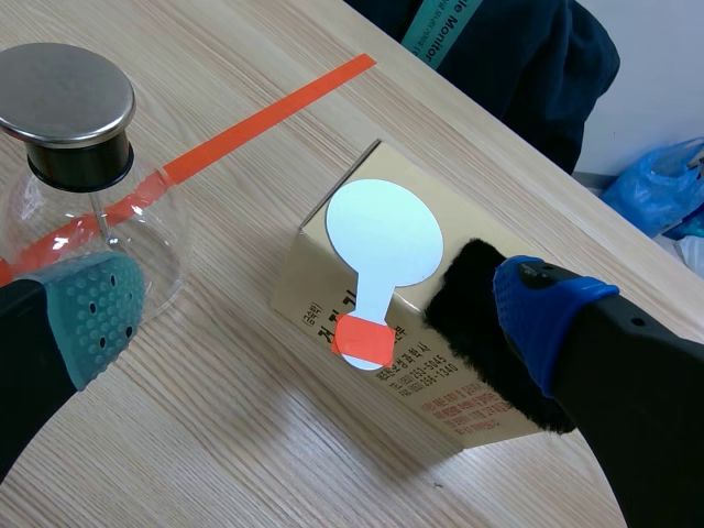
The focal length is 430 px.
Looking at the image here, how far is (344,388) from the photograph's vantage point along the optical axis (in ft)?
0.99

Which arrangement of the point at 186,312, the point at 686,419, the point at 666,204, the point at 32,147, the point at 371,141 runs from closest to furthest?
the point at 686,419
the point at 32,147
the point at 186,312
the point at 371,141
the point at 666,204

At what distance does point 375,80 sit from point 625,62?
3.964 ft

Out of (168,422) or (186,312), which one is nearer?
(168,422)

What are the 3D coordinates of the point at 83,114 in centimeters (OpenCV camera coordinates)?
(-10.3, -5.5, 15.9)

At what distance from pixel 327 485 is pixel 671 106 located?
178.0cm

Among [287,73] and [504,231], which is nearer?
[504,231]

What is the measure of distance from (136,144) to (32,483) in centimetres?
24.1

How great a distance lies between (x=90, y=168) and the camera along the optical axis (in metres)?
0.17

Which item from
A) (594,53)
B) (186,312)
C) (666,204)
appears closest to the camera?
(186,312)

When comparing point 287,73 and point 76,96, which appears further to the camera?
point 287,73

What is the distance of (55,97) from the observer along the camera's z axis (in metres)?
0.16

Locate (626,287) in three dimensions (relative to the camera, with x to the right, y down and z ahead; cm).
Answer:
(28.5, 2.8, 45.4)

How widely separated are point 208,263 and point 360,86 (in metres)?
0.27

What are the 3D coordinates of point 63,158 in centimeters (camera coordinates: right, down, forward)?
(-11.4, -3.9, 16.4)

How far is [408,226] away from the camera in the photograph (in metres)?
0.25

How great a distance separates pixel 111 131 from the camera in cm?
16.1

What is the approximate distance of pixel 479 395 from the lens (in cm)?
24.1

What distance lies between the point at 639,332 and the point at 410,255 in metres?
0.17

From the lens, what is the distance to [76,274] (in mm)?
86

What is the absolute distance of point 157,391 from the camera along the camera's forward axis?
0.865ft

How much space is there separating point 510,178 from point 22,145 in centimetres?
44.6

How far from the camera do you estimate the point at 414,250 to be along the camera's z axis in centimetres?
24.3
